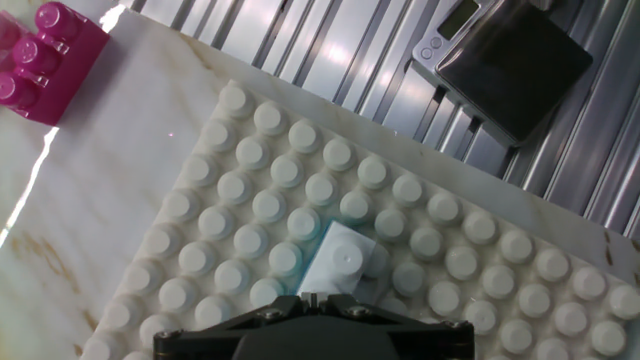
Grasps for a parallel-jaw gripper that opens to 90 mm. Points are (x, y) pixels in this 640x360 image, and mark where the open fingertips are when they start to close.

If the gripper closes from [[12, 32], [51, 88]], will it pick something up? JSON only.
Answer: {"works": true}

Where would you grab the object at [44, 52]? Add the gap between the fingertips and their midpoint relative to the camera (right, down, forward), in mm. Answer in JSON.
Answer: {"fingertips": [[11, 30], [62, 81]], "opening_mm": 59, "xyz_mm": [-225, -94, 356]}

